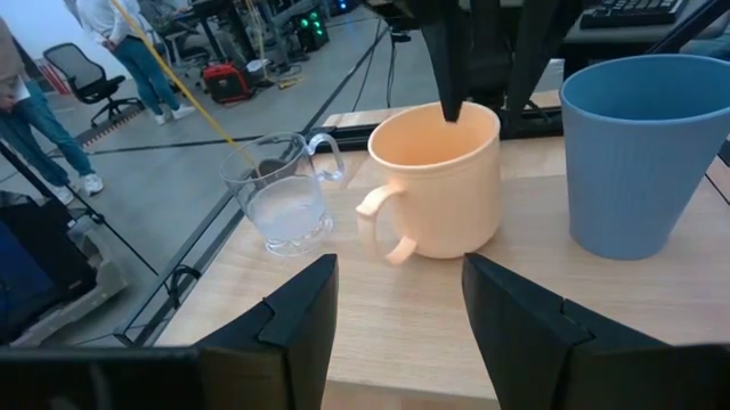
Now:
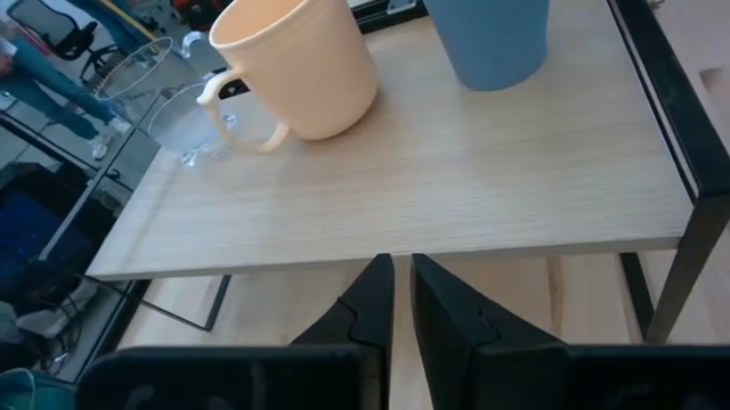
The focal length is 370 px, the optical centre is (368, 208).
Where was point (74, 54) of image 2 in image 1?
[93, 99]
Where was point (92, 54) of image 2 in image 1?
[111, 102]
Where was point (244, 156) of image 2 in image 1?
[342, 257]
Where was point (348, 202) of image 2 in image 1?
hidden
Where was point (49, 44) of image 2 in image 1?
[73, 86]
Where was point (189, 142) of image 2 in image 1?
[285, 232]
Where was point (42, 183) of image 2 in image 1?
[27, 217]
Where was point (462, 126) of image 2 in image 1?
[588, 275]
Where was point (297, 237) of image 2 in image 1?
[421, 360]
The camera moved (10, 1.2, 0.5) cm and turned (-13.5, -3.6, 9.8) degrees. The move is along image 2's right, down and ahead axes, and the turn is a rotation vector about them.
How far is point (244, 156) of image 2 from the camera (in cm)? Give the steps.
Same point in image 1: (342, 257)
Lens distortion: small
Corrected for the turn = (342, 257) rotated by (13.5, 3.6, -9.8) degrees = (367, 171)
Shift in x = 367 - 244 = 123 px
Pixels from centre = 367 - 368 = -1 px
Depth = (focal length * move right - pixels from centre * move ahead) / shift = (370 * 10 - (-1) * 0.5) / 123 = (3700 - (-0.5)) / 123 = 3700.5 / 123 = 30.1 cm
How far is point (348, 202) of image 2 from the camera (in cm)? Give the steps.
Same point in image 1: hidden, so can't triangulate
Depth ~ 22.6 cm
